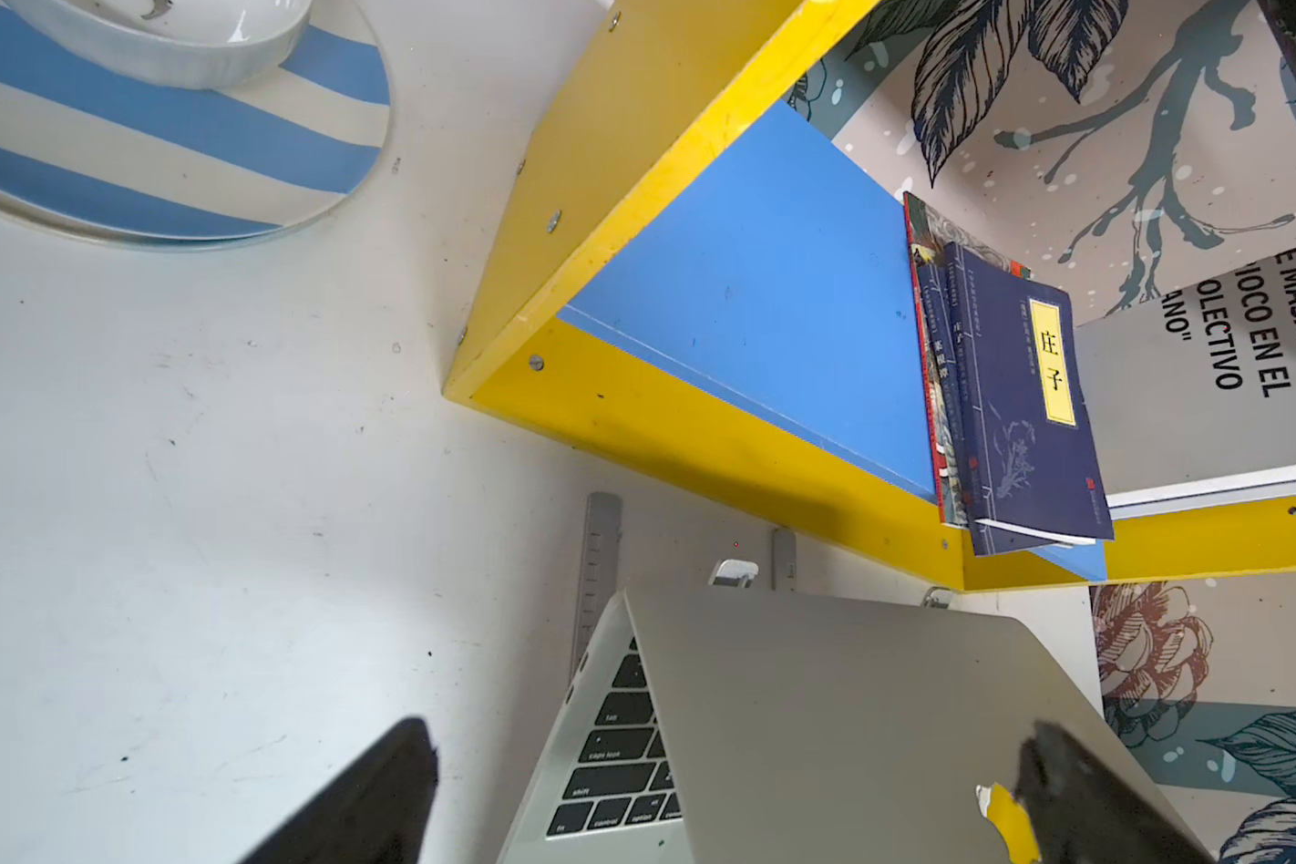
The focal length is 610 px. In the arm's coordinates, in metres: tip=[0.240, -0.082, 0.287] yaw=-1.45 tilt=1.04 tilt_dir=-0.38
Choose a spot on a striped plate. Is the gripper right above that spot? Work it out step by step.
Striped plate: pixel (118, 156)
Spot straight below the gripper: (368, 696)
Offset right in the picture ~ -0.147 m
Offset up in the picture ~ 0.215 m
Picture right, in the arm's axes = (cos(yaw), sin(yaw)) = (cos(-1.45), sin(-1.45)) = (0.121, -0.993)
Picture up, in the arm's axes = (-sin(yaw), cos(yaw)) = (0.993, 0.121)
Move = offset right * picture right + offset up * picture up = -0.147 * (0.121, -0.993) + 0.215 * (0.993, 0.121) = (0.196, 0.172) m
Goal = tip + move = (0.240, -0.082) + (0.196, 0.172) = (0.436, 0.090) m
Length of the move = sqrt(0.196**2 + 0.172**2) = 0.261 m
Lined up (within 0.02 m)? 0.261 >= 0.02, so no
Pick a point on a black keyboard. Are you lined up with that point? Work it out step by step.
Black keyboard: pixel (622, 779)
Spot straight below the gripper: (368, 696)
Offset right in the picture ~ 0.093 m
Offset up in the picture ~ -0.032 m
Picture right, in the arm's axes = (cos(yaw), sin(yaw)) = (cos(-1.45), sin(-1.45)) = (0.121, -0.993)
Picture up, in the arm's axes = (-sin(yaw), cos(yaw)) = (0.993, 0.121)
Move = offset right * picture right + offset up * picture up = 0.093 * (0.121, -0.993) + (-0.032) * (0.993, 0.121) = (-0.021, -0.096) m
Goal = tip + move = (0.240, -0.082) + (-0.021, -0.096) = (0.219, -0.178) m
Length of the move = sqrt((-0.021)**2 + (-0.096)**2) = 0.098 m
Lined up (within 0.02 m)? 0.098 >= 0.02, so no
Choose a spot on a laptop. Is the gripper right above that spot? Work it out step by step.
Laptop: pixel (779, 741)
Spot straight below the gripper: (368, 696)
Offset right in the picture ~ 0.100 m
Offset up in the picture ~ -0.011 m
Picture right, in the arm's axes = (cos(yaw), sin(yaw)) = (cos(-1.45), sin(-1.45)) = (0.121, -0.993)
Picture up, in the arm's axes = (-sin(yaw), cos(yaw)) = (0.993, 0.121)
Move = offset right * picture right + offset up * picture up = 0.100 * (0.121, -0.993) + (-0.011) * (0.993, 0.121) = (0.001, -0.101) m
Goal = tip + move = (0.240, -0.082) + (0.001, -0.101) = (0.241, -0.183) m
Length of the move = sqrt(0.001**2 + (-0.101)**2) = 0.101 m
Lined up (within 0.02 m)? 0.101 >= 0.02, so no
